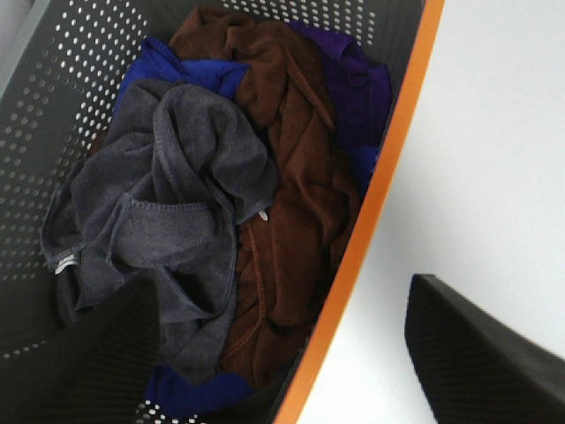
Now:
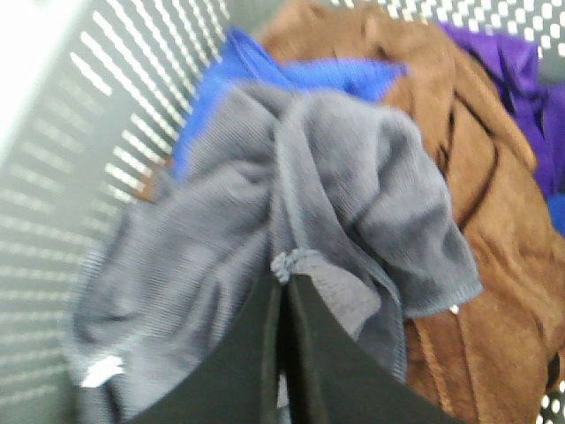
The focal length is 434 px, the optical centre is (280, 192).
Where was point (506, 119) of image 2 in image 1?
[314, 97]
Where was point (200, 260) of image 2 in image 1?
[114, 193]
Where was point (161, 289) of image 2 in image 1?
[94, 210]
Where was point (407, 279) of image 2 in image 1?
[238, 201]
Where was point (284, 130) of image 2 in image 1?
[157, 112]
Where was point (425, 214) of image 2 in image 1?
[249, 160]
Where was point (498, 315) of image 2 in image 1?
[294, 222]
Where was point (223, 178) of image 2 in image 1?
[121, 143]
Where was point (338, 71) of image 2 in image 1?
[209, 67]
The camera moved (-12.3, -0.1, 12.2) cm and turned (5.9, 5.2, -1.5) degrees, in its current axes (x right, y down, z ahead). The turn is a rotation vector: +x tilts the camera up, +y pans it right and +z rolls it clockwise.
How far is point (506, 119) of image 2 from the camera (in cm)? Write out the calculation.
Match in image 1: (314, 97)
Lens distortion: small
With the camera's turn undone = (314, 97) rotated by (-5.9, -5.2, 1.5) degrees = (276, 144)
Shift in x = 276 - 506 = -230 px
Pixels from centre = 276 - 280 = -4 px
Depth = (focal length * move right - pixels from centre * move ahead) / shift = (434 * (-12.3) - (-4) * 12.2) / (-230) = (-5338.2 - (-48.8)) / (-230) = -5289.4 / (-230) = 23.0 cm
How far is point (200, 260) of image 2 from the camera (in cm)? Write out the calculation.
Match in image 1: (114, 193)
Lens distortion: small
With the camera's turn undone = (114, 193) rotated by (-5.9, -5.2, 1.5) degrees = (65, 234)
Shift in x = 65 - 200 = -135 px
Pixels from centre = 65 - 280 = -215 px
Depth = (focal length * move right - pixels from centre * move ahead) / shift = (434 * (-12.3) - (-215) * 12.2) / (-135) = (-5338.2 - (-2623)) / (-135) = -2715.2 / (-135) = 20.1 cm
